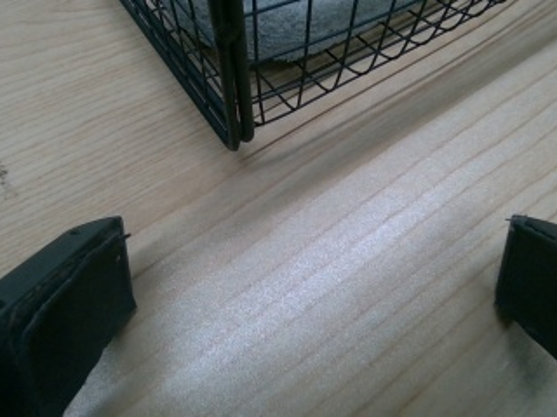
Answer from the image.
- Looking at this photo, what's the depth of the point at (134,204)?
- 10.9 centimeters
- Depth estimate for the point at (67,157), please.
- 11.7 centimeters
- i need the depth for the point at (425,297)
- 9.8 centimeters
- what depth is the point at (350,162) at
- 11.6 centimeters
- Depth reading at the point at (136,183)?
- 11.3 centimeters
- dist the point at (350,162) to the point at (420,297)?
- 4.4 centimeters
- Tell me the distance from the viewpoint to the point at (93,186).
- 11.2 centimeters
